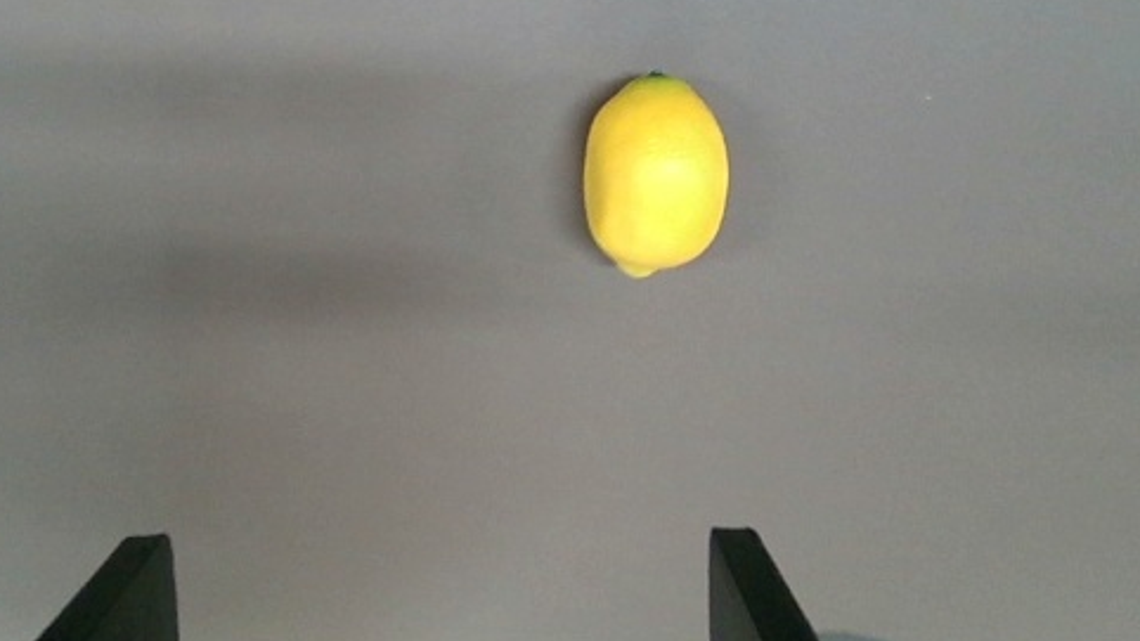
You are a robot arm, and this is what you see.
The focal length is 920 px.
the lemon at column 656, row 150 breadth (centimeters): 6
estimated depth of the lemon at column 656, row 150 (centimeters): 38
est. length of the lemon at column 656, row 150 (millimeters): 86
